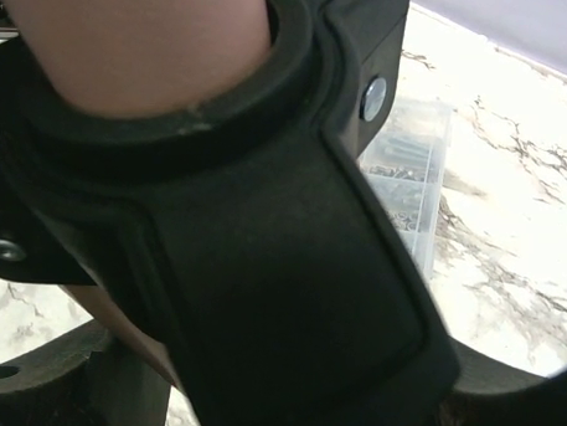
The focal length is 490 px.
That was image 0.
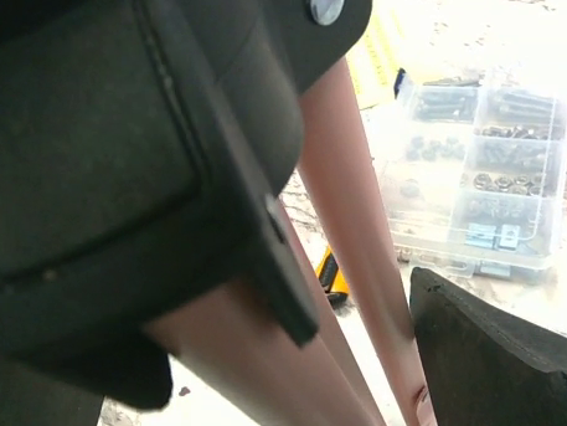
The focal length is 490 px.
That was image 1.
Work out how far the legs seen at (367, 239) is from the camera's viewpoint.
It's 4.6 inches away.
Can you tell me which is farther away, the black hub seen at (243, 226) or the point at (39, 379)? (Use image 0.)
The point at (39, 379) is more distant.
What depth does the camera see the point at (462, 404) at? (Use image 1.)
The point at (462, 404) sits about 4.2 inches away.
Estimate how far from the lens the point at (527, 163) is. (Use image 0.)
I'd estimate 17.7 inches.
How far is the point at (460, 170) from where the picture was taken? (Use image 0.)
17.8 inches.
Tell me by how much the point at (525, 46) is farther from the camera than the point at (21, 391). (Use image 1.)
The point at (525, 46) sits 14.6 inches further back.
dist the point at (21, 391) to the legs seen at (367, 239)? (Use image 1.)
It comes to 3.1 inches.
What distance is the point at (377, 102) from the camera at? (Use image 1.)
Close to 18.9 inches.
